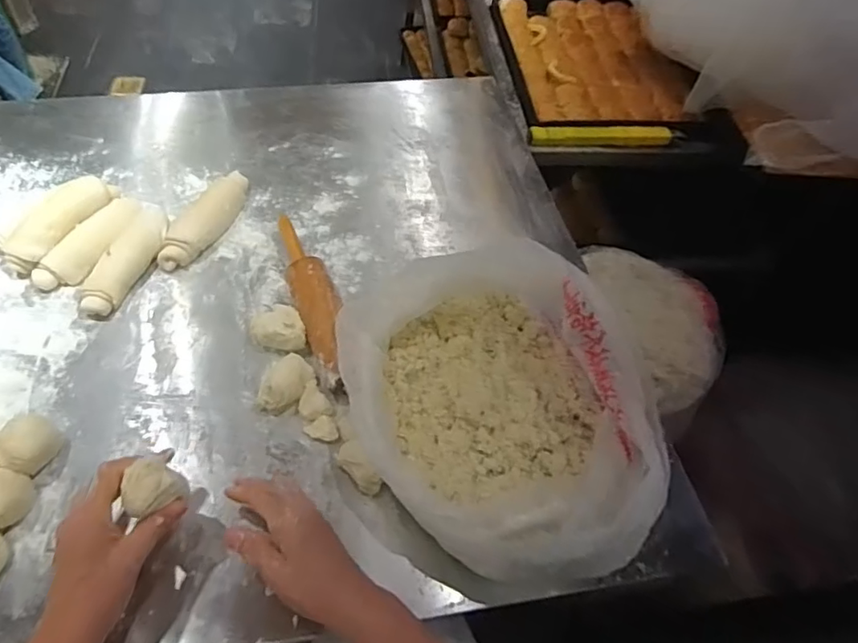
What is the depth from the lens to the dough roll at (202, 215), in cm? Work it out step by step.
Edge pixels: (158, 265), (248, 179)
Actual span across the line of sight ≈ 16.4 cm
Span in pixels = √((248 - 158)² + (265 - 179)²) = 124 px
Focal length ≈ 550 px
Distance = focal length × actual span / span in pixels = 550 × 16.4 / 124 = 72.7 cm
